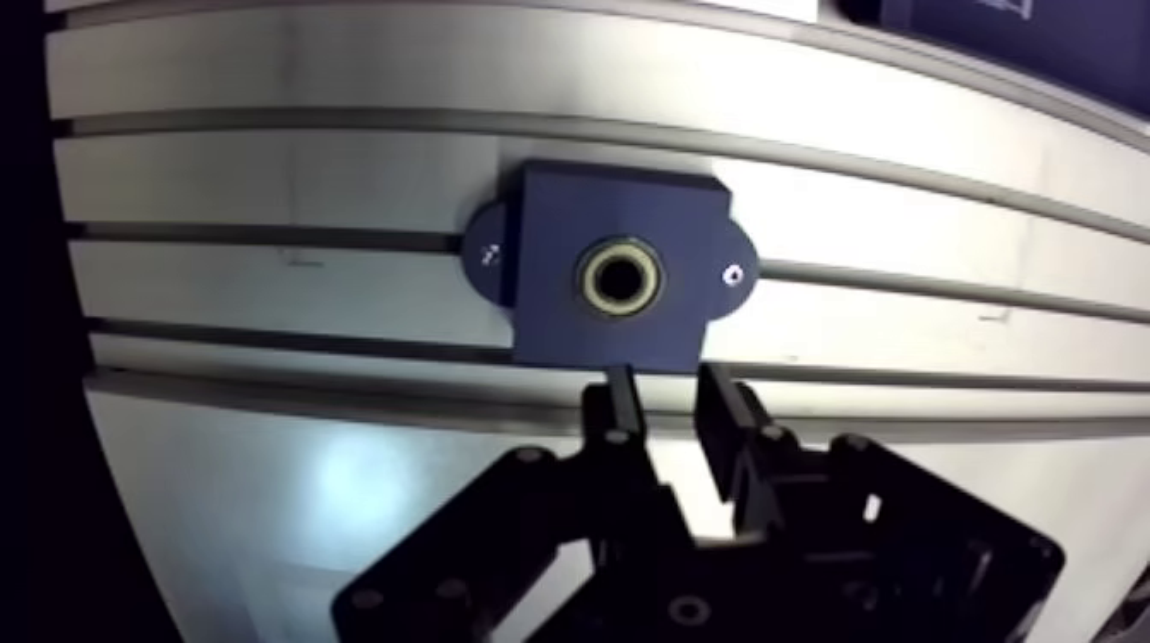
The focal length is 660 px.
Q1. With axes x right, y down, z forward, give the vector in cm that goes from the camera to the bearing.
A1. (1.5, -1.9, 23.8)

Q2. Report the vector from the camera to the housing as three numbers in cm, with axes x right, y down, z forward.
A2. (0.2, -3.7, 23.2)

